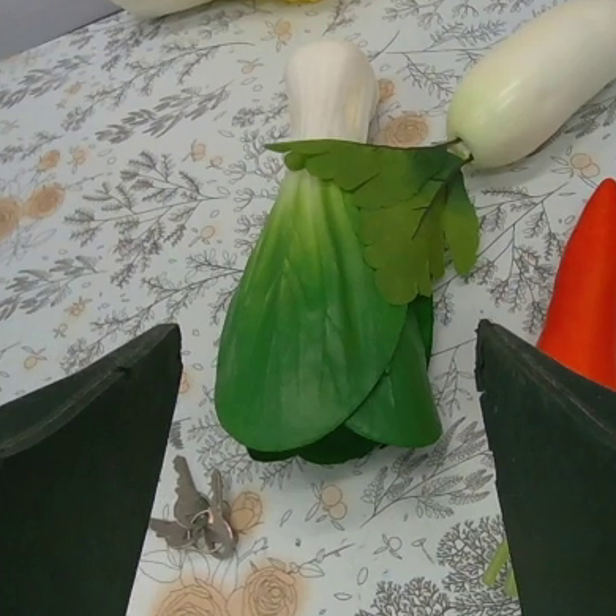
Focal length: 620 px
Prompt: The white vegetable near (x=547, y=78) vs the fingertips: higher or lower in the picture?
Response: higher

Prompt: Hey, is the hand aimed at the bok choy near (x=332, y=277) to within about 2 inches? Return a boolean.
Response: false

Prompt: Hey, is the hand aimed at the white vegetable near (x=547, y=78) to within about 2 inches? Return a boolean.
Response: false

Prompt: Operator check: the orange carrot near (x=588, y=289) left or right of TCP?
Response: right

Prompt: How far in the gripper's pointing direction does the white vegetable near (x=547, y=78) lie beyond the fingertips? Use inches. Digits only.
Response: 7.4

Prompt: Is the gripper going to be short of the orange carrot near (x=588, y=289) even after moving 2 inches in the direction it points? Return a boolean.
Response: true

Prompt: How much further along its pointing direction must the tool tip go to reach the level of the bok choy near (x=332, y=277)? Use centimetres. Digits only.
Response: 9.2

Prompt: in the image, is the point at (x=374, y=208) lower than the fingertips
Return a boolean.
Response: false

